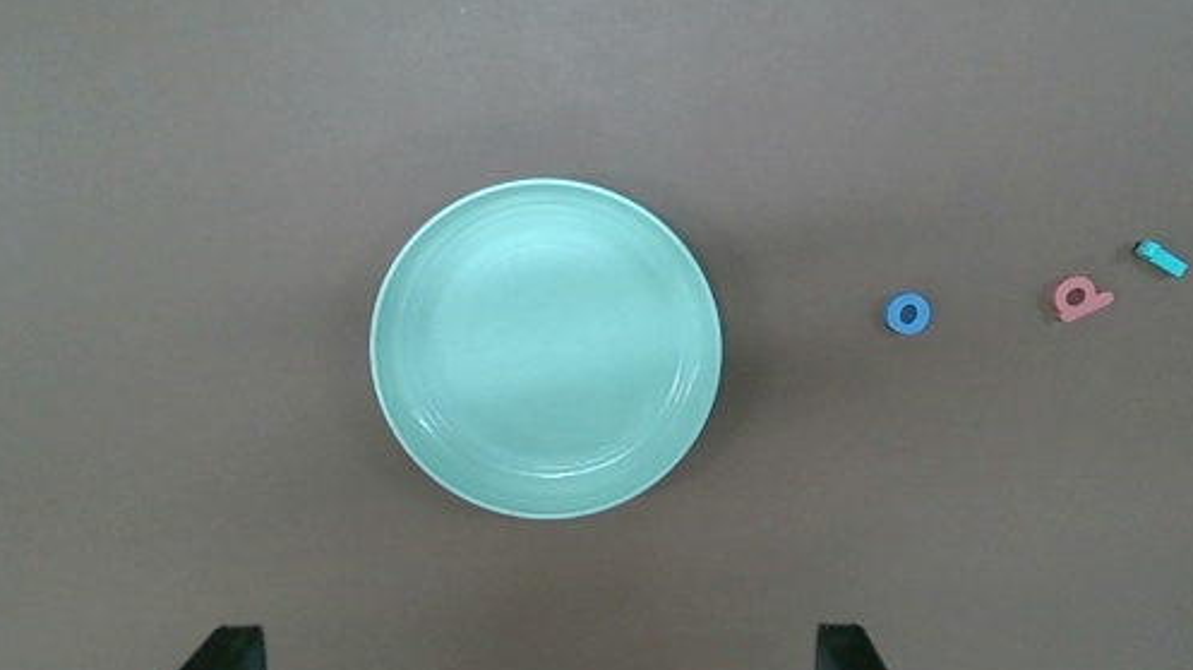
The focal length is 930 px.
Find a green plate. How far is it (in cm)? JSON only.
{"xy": [543, 320], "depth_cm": 54.2}
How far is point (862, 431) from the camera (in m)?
0.562
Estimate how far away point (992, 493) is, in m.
0.570
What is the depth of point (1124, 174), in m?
0.535
